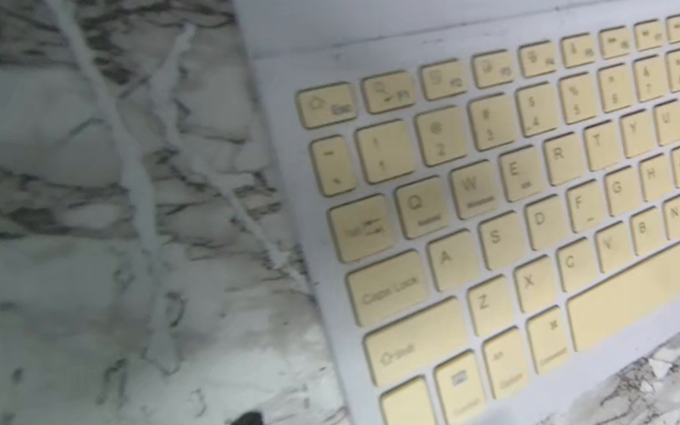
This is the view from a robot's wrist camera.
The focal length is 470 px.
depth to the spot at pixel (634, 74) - 144 millimetres
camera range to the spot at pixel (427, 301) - 138 millimetres
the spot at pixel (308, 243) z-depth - 130 millimetres
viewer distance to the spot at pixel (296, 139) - 126 millimetres
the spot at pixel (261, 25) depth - 121 millimetres
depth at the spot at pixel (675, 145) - 152 millimetres
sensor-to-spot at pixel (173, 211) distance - 123 millimetres
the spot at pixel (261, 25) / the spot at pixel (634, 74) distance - 125 millimetres
